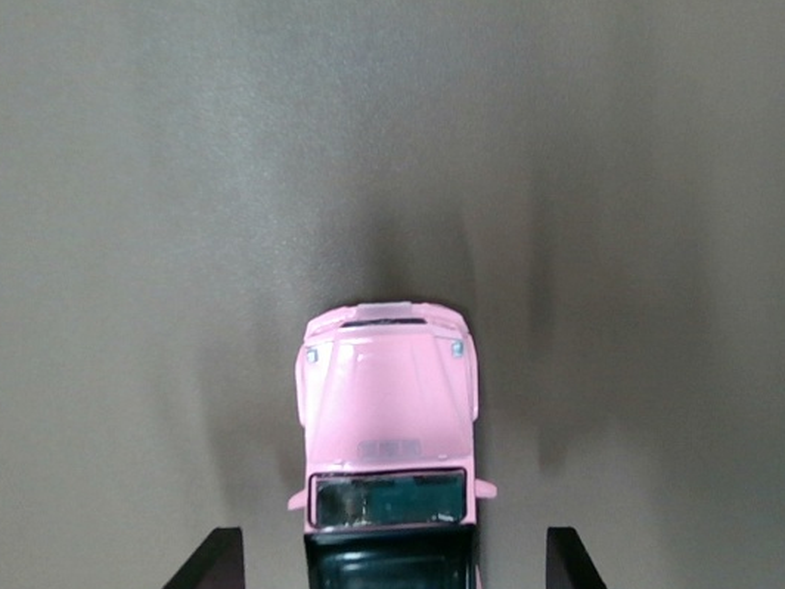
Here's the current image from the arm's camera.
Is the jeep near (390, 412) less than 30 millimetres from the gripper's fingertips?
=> no
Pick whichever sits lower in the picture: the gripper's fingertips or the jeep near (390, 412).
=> the gripper's fingertips
